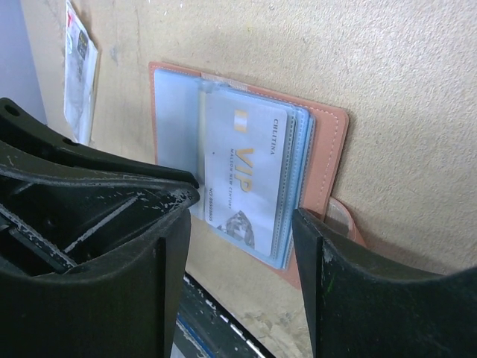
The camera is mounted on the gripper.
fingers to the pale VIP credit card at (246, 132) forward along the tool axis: 35 mm
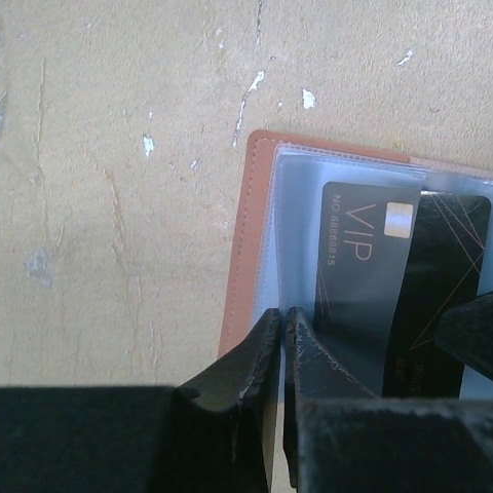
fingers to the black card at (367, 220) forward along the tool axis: 16 mm
